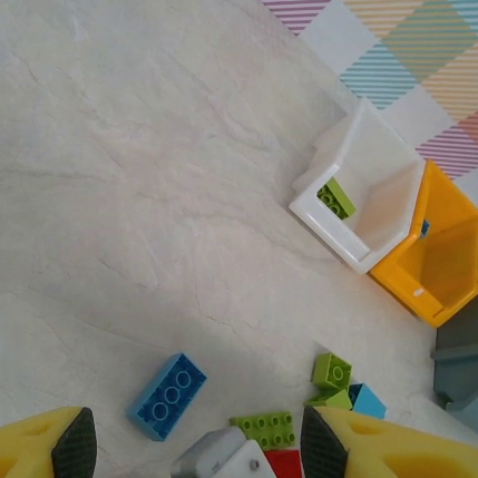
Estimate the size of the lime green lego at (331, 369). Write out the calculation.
Real span ≈ 3.6 cm
Endpoints: (329, 389), (334, 355)
Apparent span = sqrt((334 - 329)^2 + (389 - 355)^2) = 34 px
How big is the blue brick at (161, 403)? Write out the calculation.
Real span ≈ 6.5 cm
Endpoints: (141, 429), (193, 366)
Apparent span = sqrt((193 - 141)^2 + (429 - 366)^2) = 82 px
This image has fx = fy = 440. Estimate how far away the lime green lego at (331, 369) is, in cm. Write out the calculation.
Depth = focal length * real span / apparent span = 440 * 3.6 / 34 = 46.6 cm
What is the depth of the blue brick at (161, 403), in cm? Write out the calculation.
Depth = focal length * real span / apparent span = 440 * 6.5 / 82 = 34.9 cm
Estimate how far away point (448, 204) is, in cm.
59.2
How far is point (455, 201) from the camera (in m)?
0.586
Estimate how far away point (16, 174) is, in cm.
35.8
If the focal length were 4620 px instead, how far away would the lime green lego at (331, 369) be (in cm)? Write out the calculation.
Depth = focal length * real span / apparent span = 4620 * 3.6 / 34 = 489.2 cm
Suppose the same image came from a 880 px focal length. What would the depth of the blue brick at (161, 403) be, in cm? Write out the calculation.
Depth = focal length * real span / apparent span = 880 * 6.5 / 82 = 69.8 cm
